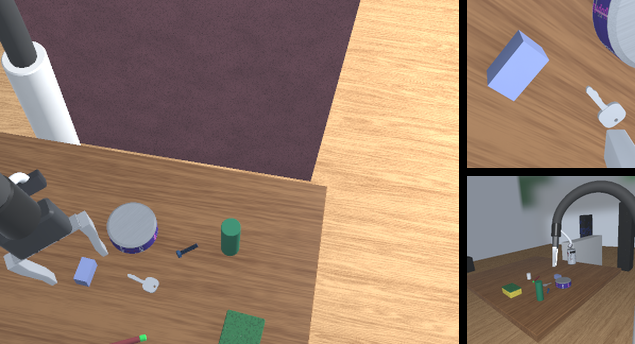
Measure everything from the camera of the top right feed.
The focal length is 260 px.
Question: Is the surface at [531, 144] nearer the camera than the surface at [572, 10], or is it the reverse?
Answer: surface at [572, 10]

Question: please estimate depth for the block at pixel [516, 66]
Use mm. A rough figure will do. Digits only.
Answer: 172

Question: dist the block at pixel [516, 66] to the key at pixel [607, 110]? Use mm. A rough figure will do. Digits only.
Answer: 107

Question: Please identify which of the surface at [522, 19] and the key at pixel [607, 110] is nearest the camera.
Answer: surface at [522, 19]

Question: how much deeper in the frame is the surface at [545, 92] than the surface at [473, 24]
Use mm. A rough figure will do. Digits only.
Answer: 41

